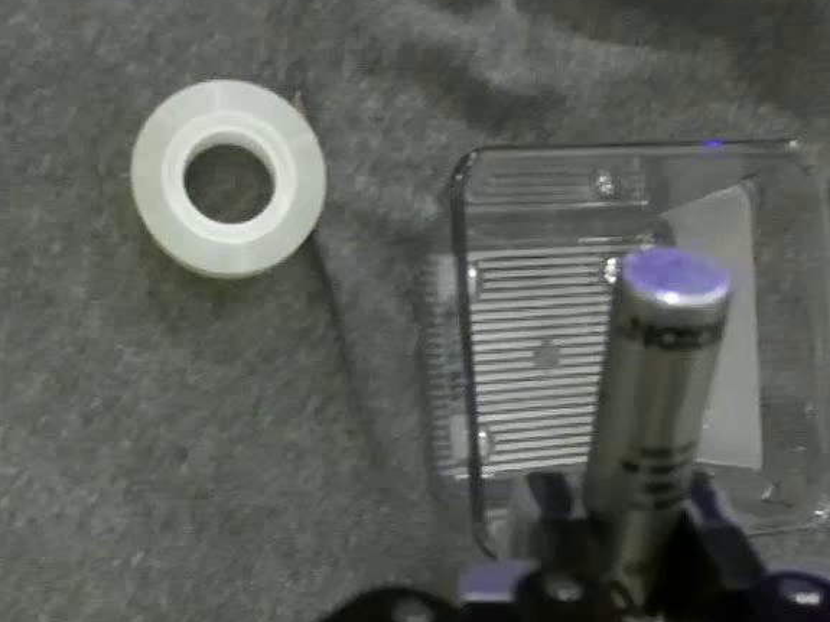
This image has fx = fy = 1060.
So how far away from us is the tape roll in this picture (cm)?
29.5 centimeters
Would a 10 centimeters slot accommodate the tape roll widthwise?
Yep
